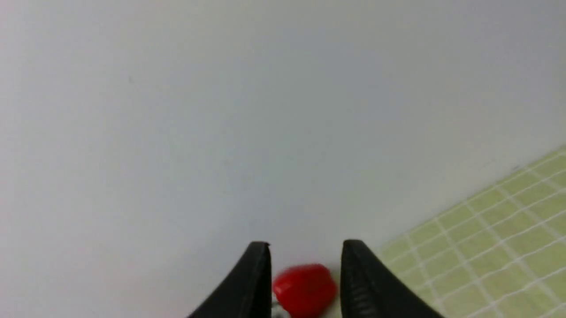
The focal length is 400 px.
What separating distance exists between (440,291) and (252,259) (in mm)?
408

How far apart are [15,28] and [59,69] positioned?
0.073 m

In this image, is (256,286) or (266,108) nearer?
(256,286)

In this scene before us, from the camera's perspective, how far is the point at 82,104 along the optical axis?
0.566 metres

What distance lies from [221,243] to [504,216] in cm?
40.2

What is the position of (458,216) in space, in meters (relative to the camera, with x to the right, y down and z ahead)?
(0.233, 0.070, 0.560)

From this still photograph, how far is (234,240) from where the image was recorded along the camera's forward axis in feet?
2.069

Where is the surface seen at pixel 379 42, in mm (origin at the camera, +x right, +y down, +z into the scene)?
(115, -162, 525)

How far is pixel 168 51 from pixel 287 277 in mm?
349

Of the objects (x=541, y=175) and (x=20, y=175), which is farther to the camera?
(x=20, y=175)

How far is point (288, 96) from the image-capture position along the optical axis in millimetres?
553

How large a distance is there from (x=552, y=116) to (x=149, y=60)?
21.75 inches

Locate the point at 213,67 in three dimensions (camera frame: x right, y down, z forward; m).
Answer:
(-0.105, -0.134, 0.543)

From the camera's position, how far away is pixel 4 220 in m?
0.633

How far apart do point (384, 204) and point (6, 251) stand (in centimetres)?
61.1

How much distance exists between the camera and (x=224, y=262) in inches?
25.33

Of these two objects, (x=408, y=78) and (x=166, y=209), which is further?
(x=166, y=209)

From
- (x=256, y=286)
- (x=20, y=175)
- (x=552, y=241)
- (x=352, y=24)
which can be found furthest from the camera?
(x=20, y=175)

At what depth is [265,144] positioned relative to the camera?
57.8 cm

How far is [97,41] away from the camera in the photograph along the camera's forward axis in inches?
21.12

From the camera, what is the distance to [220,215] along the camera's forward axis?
0.617m

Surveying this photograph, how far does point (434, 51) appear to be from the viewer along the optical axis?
527 mm

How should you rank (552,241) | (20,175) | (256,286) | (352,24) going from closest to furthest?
1. (256,286)
2. (552,241)
3. (352,24)
4. (20,175)
